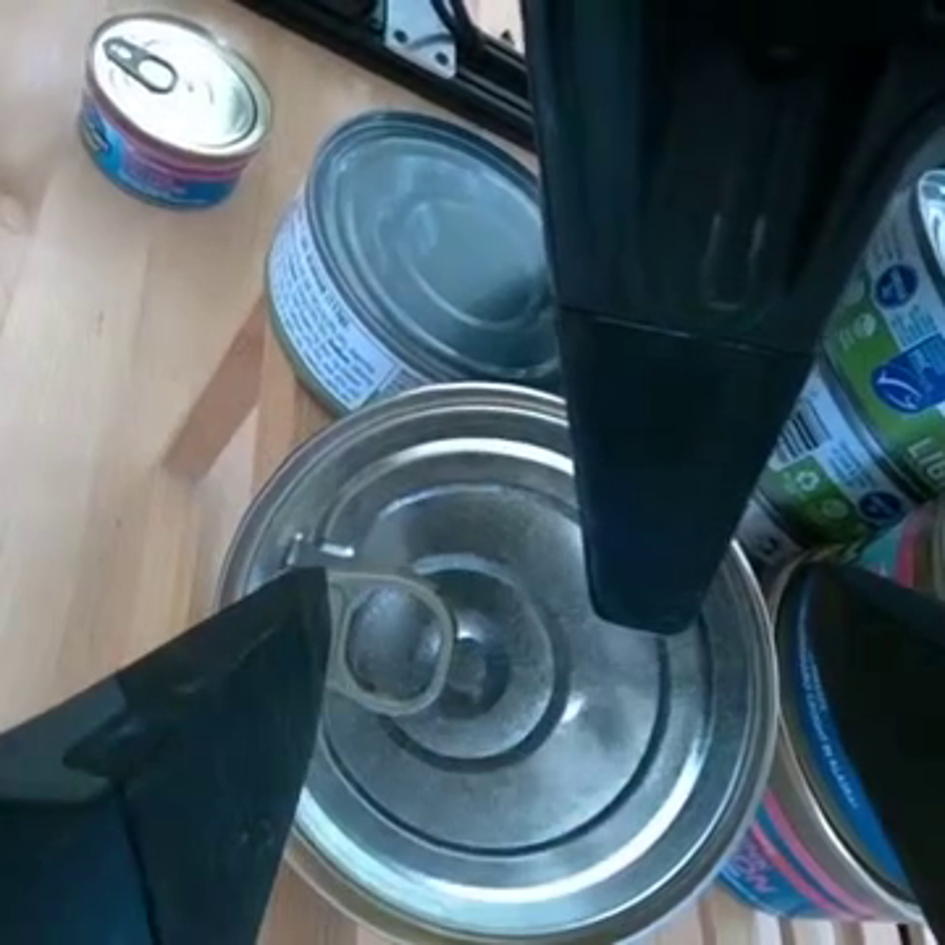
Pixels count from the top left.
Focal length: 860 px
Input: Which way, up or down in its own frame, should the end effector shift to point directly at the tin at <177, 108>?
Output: up
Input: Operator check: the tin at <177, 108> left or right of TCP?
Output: left
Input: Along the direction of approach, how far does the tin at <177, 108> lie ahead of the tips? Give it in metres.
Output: 0.335m
